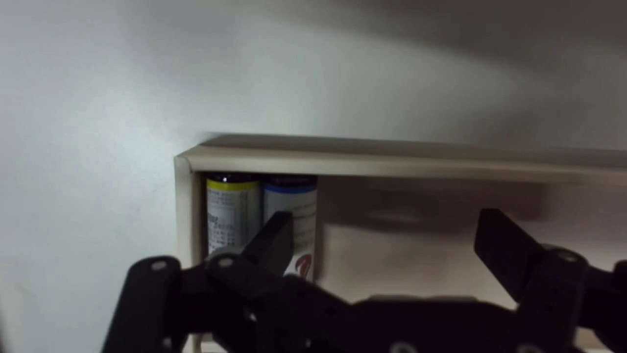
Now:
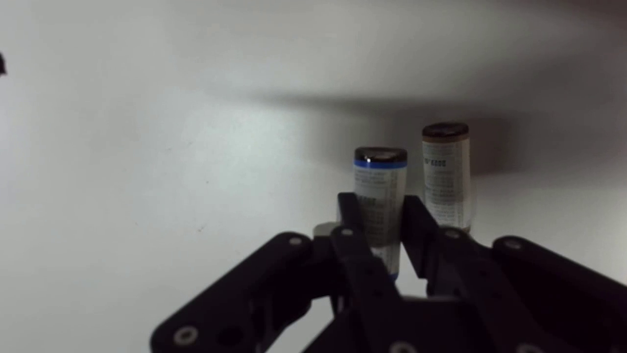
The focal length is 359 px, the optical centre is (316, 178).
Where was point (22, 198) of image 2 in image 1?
out of view
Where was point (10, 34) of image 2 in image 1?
out of view
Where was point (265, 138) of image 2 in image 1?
out of view
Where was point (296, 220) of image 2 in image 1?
out of view
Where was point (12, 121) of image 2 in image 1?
out of view
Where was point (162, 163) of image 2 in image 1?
out of view
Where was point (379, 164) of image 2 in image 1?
moved
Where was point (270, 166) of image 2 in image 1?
out of view
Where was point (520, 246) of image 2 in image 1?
on the gripper
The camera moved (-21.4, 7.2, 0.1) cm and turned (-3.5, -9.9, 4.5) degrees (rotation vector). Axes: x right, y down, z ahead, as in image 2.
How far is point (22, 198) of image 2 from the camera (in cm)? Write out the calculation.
Same point in image 1: out of view, so can't triangulate
Depth ≈ 24.6 cm
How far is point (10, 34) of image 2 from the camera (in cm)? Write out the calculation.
Same point in image 1: out of view, so can't triangulate
Depth ≈ 21.0 cm
